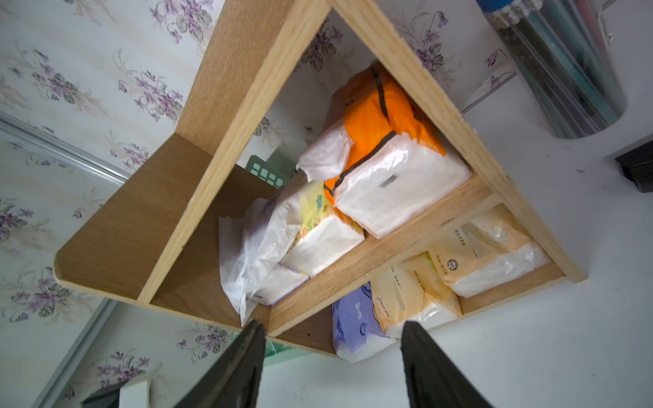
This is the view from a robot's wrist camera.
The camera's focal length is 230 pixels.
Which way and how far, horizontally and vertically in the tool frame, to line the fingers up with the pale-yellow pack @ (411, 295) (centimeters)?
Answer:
It's 10 cm right and 13 cm down in the gripper's frame.
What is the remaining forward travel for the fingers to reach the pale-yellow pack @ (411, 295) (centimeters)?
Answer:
14 cm ahead.
